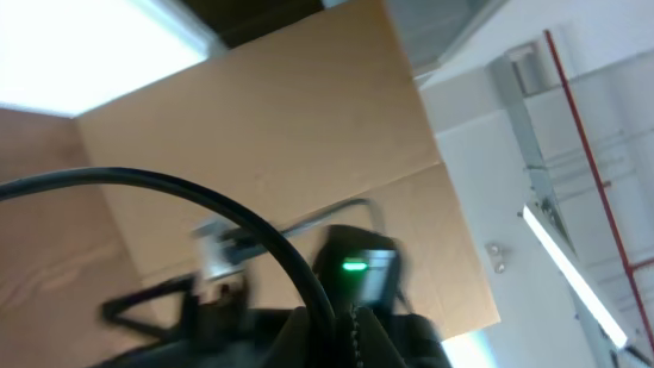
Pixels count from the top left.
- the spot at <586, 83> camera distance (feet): 9
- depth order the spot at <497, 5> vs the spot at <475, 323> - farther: spot at <497, 5>
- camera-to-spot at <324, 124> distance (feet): 3
